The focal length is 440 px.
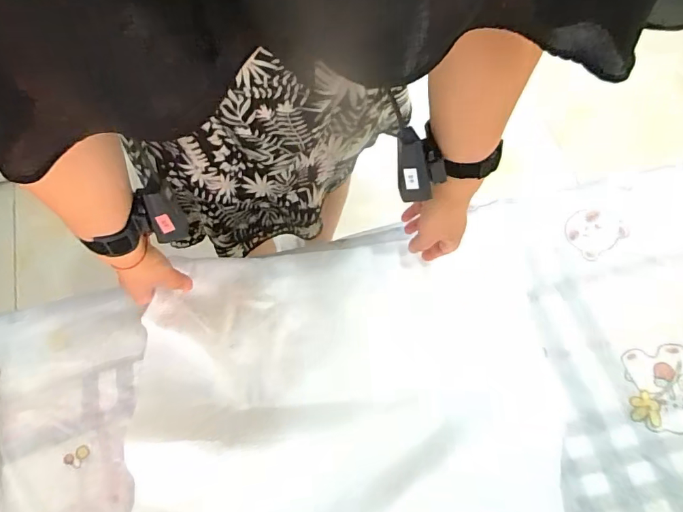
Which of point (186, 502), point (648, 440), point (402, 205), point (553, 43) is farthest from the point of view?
point (402, 205)

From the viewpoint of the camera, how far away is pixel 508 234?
67.8 centimetres

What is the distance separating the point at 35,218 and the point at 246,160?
35.20 inches

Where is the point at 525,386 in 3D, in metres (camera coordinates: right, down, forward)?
(0.241, 0.172, 0.579)

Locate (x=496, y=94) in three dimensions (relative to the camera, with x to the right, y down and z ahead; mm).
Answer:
(125, -130, 359)

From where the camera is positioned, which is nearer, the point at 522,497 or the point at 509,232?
the point at 522,497

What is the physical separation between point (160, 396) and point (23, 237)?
0.90m

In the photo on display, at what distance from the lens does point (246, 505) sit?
496mm

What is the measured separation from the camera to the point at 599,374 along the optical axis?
585 mm

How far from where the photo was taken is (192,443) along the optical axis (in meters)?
0.52

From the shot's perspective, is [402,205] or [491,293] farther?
[402,205]

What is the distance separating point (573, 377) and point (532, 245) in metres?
0.19

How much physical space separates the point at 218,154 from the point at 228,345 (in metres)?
0.26

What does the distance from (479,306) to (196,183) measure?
1.491 ft

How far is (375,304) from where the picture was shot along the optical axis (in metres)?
0.61

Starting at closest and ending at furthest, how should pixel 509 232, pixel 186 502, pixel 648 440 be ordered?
1. pixel 186 502
2. pixel 648 440
3. pixel 509 232

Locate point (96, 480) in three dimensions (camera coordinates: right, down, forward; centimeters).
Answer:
(-29.7, 27.2, 51.0)

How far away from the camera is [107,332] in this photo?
57.9 cm

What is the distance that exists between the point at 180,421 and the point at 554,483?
18.36 inches

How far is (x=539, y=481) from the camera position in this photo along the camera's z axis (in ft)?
1.75

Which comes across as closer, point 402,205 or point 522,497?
point 522,497

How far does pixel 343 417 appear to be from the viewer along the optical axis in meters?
0.55

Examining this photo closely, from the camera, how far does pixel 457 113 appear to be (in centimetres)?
38.8
